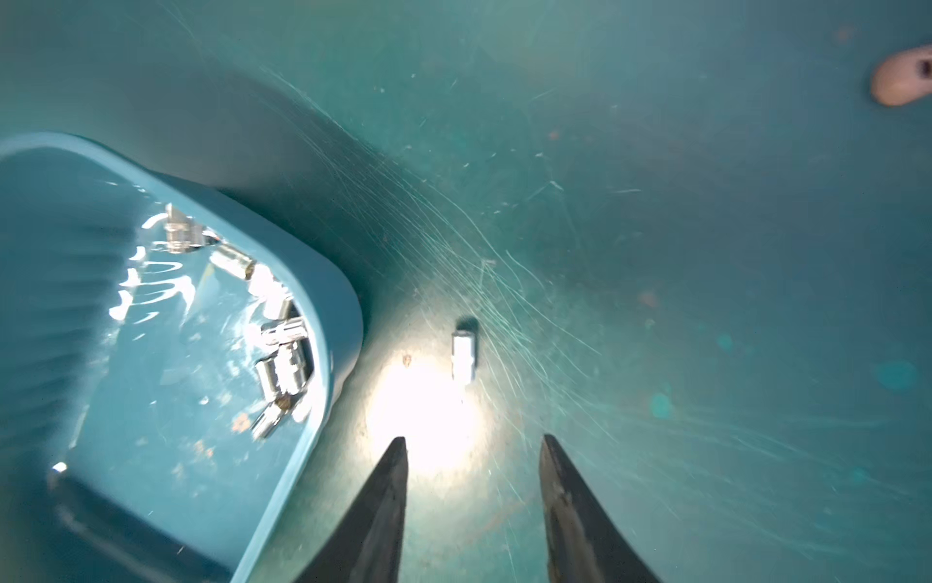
Right now, the box seen at 101,403 is 25 cm from the gripper tips.
